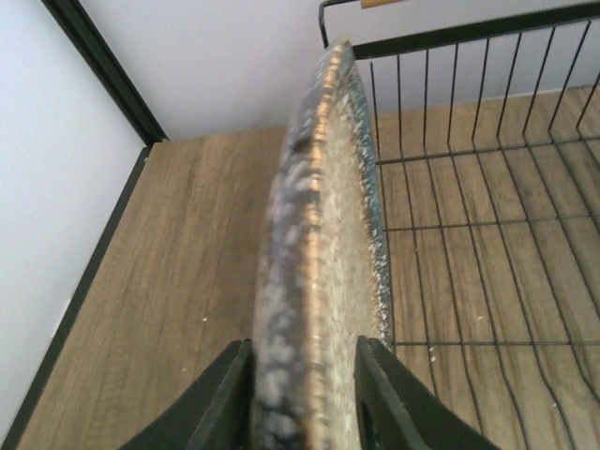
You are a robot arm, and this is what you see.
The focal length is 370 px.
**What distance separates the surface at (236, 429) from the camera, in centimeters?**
7.4 centimeters

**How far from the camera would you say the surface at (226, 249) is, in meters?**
0.430 meters

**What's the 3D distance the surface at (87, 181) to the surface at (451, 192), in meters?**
0.479 meters

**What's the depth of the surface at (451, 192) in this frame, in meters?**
0.406 meters

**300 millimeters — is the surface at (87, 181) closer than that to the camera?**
no

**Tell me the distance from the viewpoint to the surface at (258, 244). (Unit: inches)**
16.7 inches

